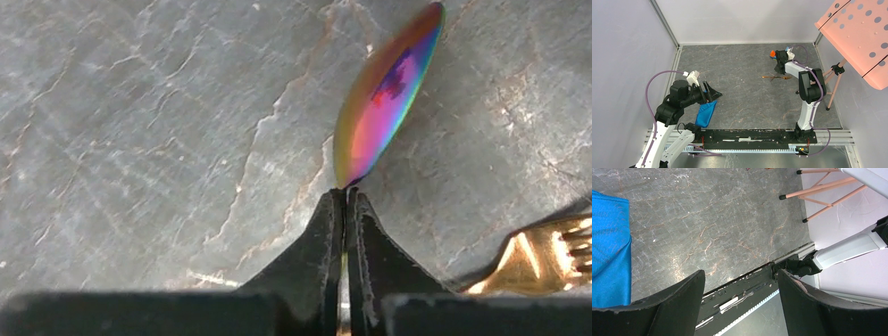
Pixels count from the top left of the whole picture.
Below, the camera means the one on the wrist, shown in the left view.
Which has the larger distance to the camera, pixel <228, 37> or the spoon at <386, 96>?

The farther one is pixel <228, 37>.

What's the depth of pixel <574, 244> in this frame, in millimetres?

Estimated at 144 mm.

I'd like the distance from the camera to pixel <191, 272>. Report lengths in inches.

Around 7.2 in.

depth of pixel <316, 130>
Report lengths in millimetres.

Approximately 157 mm.

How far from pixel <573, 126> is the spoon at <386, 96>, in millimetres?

approx 61 mm

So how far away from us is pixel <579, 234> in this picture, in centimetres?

Roughly 14.3 cm from the viewpoint.

